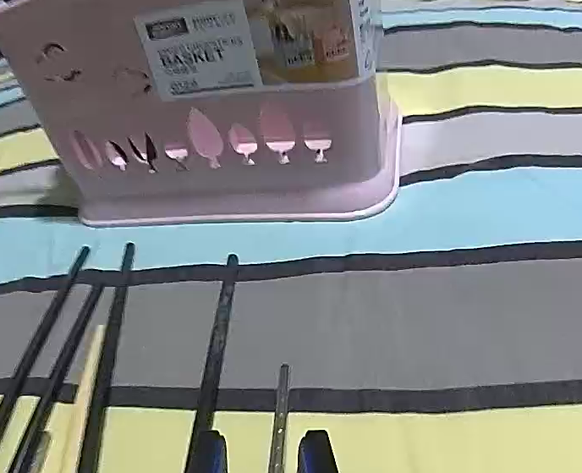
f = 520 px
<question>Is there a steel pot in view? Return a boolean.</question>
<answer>false</answer>
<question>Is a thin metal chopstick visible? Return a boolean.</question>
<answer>true</answer>
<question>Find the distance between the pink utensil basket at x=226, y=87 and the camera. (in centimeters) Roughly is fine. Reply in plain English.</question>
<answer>About 17 centimetres.</answer>
